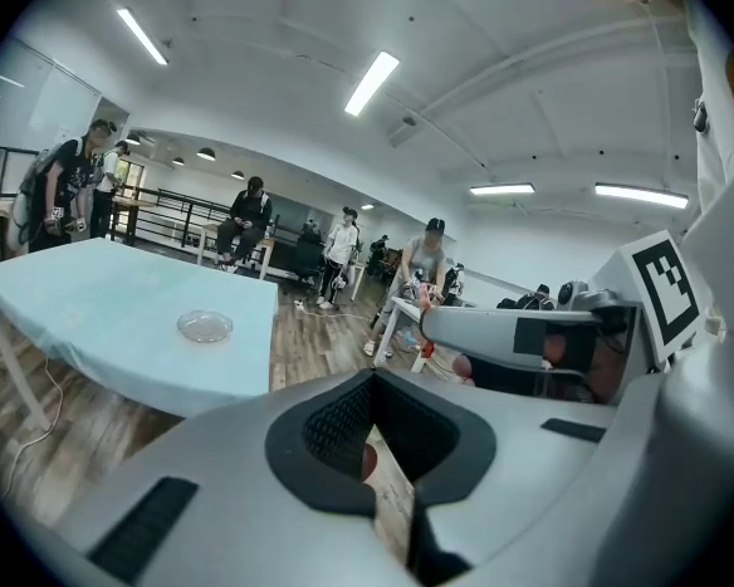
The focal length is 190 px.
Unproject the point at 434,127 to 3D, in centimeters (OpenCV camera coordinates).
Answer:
(86.9, -211.7, 185.9)

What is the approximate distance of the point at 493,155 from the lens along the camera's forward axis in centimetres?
240.3

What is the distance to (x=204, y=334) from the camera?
412 mm

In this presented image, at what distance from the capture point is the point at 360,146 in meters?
3.039

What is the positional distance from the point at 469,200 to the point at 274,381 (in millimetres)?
5484

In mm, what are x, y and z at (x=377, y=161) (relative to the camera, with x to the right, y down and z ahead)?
(214, -2627, 3289)

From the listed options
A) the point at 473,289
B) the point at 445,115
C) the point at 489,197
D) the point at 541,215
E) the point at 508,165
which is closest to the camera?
the point at 445,115

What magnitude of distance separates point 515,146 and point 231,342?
3.830 meters

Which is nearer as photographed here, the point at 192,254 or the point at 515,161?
the point at 515,161

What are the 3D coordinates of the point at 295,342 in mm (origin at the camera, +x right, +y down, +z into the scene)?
(-695, 487, 1790)

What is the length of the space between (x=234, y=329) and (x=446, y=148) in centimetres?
405.9

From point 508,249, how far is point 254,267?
209.08 inches

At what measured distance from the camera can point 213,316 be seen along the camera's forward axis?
482 mm

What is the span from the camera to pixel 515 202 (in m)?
2.866

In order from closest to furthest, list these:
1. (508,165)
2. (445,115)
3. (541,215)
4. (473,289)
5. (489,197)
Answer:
(445,115)
(508,165)
(541,215)
(489,197)
(473,289)

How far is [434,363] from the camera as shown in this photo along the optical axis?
2275 mm

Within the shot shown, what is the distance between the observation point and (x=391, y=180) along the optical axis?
3.548 metres

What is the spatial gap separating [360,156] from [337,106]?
1054mm

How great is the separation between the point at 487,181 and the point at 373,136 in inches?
98.00

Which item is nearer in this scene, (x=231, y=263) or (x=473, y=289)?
(x=231, y=263)

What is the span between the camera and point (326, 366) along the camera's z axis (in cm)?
161.6

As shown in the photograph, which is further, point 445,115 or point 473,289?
point 473,289

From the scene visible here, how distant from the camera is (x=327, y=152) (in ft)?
9.521
